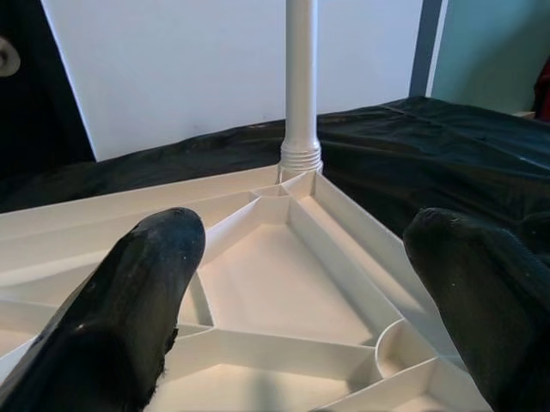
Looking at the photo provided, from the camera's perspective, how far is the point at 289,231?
320 millimetres

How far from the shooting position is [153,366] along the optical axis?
0.07 meters

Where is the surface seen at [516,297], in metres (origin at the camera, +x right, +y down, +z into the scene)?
(0.043, 0.017, 0.063)

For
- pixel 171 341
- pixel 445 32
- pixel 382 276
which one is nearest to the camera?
pixel 171 341

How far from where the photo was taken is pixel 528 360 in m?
0.06

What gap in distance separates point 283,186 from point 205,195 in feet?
0.26

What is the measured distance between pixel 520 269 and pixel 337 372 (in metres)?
0.14

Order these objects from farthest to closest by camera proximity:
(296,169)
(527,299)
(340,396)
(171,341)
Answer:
(296,169) > (340,396) > (171,341) > (527,299)

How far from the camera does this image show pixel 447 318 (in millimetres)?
87

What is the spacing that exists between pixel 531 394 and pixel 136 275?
0.07 metres

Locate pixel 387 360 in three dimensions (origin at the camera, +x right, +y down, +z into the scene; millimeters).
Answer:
(60, 86, 192)

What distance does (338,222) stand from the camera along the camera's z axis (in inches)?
12.43

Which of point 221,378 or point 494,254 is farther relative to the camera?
point 221,378

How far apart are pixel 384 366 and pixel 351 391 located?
0.03 meters

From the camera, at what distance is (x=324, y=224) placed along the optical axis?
32.0 centimetres

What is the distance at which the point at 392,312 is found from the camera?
212 mm

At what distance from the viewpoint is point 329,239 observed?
0.28 metres

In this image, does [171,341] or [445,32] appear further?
[445,32]

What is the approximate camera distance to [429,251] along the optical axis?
9.2 cm

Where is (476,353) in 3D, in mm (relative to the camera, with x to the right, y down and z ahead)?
(43, 32, 75)

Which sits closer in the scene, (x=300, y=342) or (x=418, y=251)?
(x=418, y=251)

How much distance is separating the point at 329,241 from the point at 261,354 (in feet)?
0.35
